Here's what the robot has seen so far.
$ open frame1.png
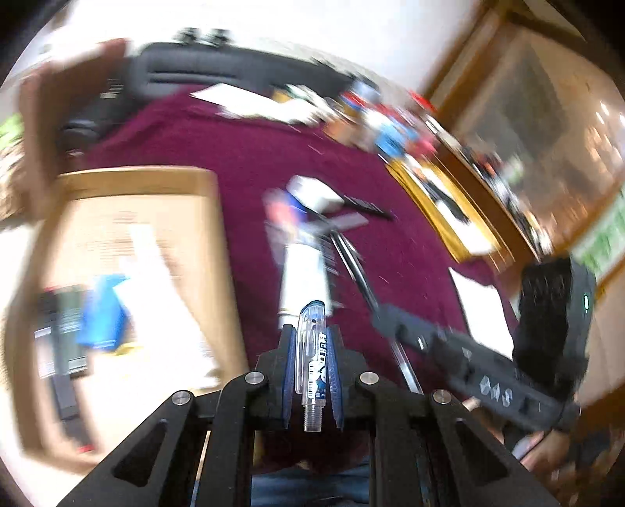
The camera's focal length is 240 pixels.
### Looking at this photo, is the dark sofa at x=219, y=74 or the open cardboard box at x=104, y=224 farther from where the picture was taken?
The dark sofa.

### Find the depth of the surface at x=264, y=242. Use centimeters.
28.4 centimeters.

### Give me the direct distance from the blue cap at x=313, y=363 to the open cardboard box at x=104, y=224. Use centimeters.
26.6 centimeters.

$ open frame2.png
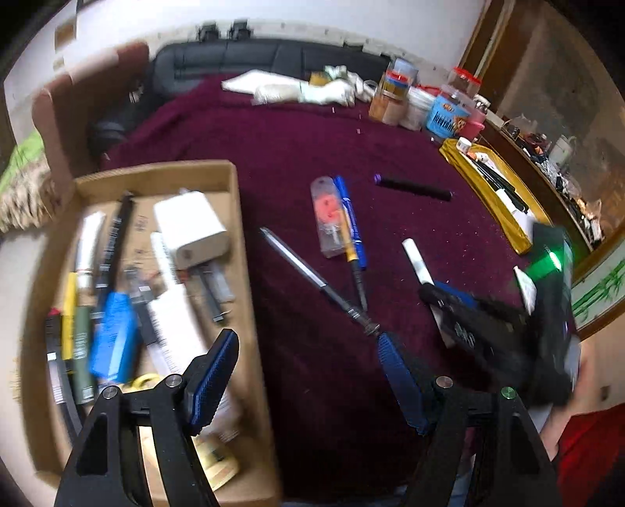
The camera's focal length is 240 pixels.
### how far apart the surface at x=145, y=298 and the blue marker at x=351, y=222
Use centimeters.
21.2 centimeters.

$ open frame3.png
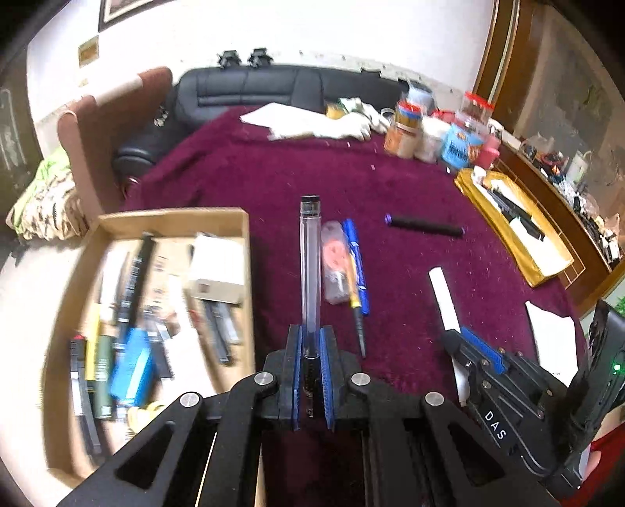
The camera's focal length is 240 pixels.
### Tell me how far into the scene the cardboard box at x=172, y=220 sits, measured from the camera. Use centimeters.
24.3 centimeters.

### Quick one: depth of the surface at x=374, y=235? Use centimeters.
32.0 centimeters.

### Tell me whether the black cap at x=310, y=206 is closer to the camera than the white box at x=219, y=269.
Yes.

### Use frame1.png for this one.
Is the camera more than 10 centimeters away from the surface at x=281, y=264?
Yes.

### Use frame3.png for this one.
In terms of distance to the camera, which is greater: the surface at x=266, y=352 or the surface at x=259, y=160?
The surface at x=259, y=160.

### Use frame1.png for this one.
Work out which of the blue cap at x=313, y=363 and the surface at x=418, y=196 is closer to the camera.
The blue cap at x=313, y=363.

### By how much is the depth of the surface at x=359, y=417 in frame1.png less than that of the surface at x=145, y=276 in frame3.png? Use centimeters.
15.5 centimeters.

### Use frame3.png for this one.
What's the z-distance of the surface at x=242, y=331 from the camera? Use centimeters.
20.5 centimeters.

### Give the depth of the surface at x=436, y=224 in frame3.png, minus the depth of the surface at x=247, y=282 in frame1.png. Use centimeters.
10.1 centimeters.

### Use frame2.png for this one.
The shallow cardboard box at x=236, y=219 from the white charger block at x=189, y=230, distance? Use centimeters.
4.0 centimeters.

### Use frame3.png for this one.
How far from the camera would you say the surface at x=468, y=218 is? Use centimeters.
39.6 centimeters.

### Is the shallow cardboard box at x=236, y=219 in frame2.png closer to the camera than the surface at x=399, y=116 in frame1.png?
Yes.

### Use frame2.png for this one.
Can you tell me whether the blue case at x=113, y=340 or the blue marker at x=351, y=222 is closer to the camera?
The blue case.

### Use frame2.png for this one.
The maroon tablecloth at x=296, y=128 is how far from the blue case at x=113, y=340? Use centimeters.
41.0 centimeters.

